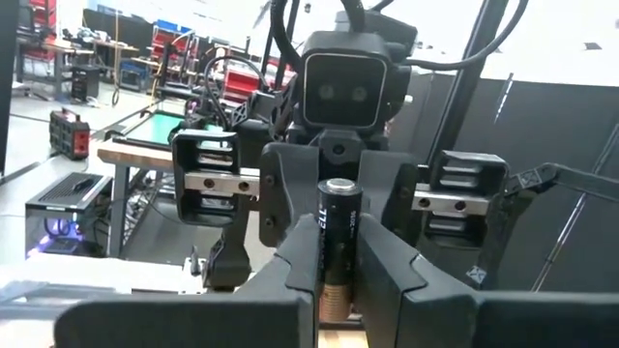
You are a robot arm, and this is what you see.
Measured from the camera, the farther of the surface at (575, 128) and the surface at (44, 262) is the surface at (575, 128).
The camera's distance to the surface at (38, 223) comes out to 1.51 m.
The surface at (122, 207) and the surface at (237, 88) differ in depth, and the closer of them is the surface at (122, 207).
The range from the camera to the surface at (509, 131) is 2.34 m.
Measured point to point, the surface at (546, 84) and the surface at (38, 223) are 3.12 m apart.
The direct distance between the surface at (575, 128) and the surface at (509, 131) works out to 0.50 m.
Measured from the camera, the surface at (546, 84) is 2.11 m away.
